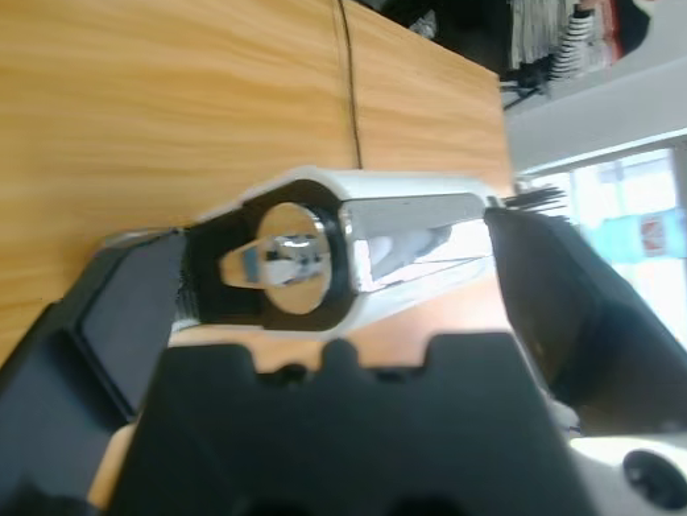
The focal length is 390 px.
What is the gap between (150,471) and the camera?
0.04 metres

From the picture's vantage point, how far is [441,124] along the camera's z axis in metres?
0.74

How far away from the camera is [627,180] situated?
2331 millimetres

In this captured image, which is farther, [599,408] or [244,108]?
[244,108]

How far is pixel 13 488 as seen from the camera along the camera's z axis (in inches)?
2.33

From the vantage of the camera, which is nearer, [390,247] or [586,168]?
[390,247]

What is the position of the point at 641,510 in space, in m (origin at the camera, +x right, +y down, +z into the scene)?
(0.033, 0.028, 0.044)

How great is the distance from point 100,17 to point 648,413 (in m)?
0.42

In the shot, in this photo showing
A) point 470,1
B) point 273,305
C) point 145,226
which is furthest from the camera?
point 470,1

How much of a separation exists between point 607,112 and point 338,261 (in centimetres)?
244.8

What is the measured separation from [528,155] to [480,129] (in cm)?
168.0

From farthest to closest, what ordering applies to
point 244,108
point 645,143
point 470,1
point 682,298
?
point 682,298
point 645,143
point 470,1
point 244,108

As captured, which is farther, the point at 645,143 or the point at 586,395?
the point at 645,143

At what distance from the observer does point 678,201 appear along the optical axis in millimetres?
2228

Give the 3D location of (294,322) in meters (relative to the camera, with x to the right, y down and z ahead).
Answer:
(-0.031, 0.040, 0.243)

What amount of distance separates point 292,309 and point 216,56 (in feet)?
1.01

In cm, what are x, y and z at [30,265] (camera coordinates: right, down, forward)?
(-22.0, 0.6, 26.5)

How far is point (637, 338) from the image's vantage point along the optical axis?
7.2 centimetres

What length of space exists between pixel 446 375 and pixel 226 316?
0.876 feet

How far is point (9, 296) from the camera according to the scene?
0.25 m

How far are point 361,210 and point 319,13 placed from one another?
43.6cm

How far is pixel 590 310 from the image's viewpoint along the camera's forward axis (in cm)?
7.6

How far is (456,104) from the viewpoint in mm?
804
